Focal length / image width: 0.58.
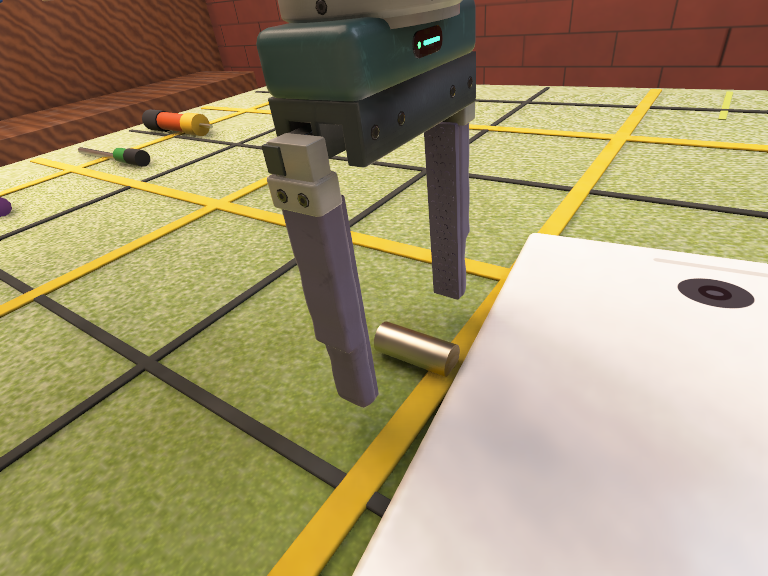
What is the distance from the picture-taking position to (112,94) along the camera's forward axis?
1.526 m

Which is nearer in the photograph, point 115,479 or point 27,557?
point 27,557

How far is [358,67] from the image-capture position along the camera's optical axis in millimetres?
127

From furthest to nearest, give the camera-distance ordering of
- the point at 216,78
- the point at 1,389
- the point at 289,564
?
the point at 216,78 > the point at 1,389 > the point at 289,564

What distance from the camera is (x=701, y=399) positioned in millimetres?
201

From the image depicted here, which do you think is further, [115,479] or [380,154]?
[115,479]

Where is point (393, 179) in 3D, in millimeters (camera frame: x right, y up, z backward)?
(10, 116, -485)

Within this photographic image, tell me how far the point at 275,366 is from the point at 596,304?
0.189m

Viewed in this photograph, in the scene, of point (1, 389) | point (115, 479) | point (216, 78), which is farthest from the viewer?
point (216, 78)

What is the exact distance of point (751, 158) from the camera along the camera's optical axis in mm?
435

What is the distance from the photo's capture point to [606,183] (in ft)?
1.383

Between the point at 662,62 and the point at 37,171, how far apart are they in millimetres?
1256

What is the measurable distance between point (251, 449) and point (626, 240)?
0.963ft

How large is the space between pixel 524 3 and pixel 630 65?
0.304 m

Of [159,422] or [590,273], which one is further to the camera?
[590,273]

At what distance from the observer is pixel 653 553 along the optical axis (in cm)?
15.2

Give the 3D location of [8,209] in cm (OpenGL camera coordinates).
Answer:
(-42.6, 8.9, -51.4)

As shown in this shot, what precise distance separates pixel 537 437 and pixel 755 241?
9.86 inches

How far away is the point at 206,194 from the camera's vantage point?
505 millimetres

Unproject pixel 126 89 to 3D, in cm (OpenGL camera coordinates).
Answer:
(-90.1, 69.5, -158.3)

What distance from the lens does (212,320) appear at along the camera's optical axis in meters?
0.301

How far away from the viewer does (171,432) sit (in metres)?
0.229

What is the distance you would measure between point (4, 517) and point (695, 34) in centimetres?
132.6
